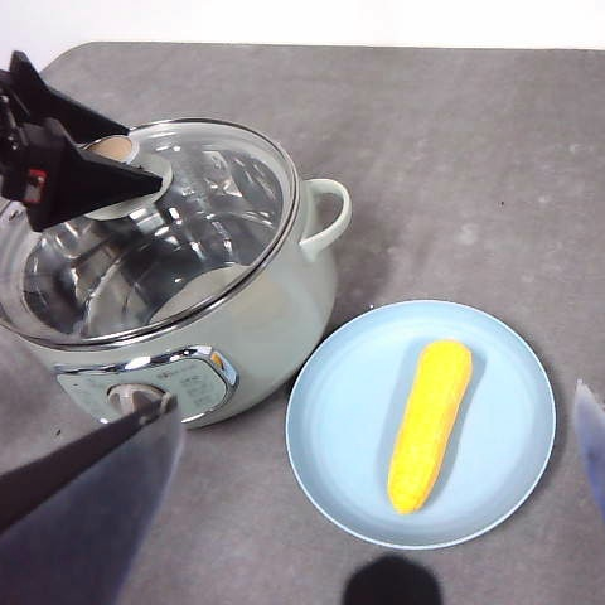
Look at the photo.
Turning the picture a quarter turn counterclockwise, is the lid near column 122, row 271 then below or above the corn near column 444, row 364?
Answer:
Below.
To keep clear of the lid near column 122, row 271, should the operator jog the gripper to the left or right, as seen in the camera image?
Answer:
Right.
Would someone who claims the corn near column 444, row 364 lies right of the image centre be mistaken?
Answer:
No.
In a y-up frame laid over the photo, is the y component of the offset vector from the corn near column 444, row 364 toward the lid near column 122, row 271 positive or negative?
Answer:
Positive.
